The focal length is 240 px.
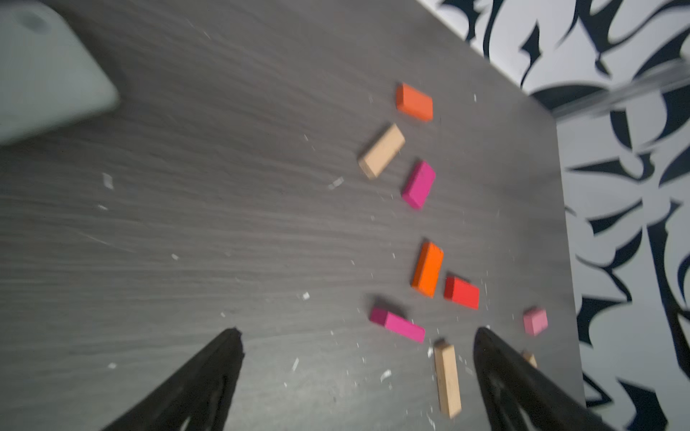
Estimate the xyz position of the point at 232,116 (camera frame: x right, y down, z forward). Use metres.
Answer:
(-0.112, -0.080, 0.227)

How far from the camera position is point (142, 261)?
7.04 inches

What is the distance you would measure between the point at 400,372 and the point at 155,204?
29.8 cm

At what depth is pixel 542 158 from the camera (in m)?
0.622

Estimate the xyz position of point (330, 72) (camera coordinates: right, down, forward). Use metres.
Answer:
(-0.026, -0.155, 0.295)

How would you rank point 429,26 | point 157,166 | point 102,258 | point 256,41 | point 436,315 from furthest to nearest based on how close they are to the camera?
point 429,26, point 436,315, point 256,41, point 157,166, point 102,258

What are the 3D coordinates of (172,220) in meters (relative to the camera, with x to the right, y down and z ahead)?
(-0.143, 0.010, 0.192)

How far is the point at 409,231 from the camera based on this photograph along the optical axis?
1.077 feet

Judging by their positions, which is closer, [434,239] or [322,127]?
[322,127]

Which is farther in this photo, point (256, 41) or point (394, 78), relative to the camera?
point (394, 78)

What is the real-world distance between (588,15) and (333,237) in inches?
24.82

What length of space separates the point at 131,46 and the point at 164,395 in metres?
0.248

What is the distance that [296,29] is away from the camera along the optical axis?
0.912 feet

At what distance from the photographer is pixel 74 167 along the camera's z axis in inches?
6.57

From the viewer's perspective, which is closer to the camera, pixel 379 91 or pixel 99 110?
pixel 99 110

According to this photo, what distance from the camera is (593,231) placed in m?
0.634

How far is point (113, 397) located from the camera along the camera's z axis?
0.161 meters

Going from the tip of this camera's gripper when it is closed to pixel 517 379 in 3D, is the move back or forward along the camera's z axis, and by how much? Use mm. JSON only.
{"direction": "back", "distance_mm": 25}

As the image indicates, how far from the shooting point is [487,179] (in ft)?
1.498

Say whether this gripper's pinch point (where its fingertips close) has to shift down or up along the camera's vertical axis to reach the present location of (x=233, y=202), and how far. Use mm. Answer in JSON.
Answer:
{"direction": "up", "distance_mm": 54}

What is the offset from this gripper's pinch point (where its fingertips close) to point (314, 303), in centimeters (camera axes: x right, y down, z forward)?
(-3.7, 4.1, 14.8)

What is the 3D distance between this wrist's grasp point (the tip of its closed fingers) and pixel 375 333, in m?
0.201

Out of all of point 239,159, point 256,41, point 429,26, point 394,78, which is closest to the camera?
point 239,159

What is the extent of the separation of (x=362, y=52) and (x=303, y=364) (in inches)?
14.06

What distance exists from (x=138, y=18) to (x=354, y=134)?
8.55 inches

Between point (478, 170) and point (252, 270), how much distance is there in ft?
1.350

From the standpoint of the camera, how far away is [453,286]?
34.0 centimetres
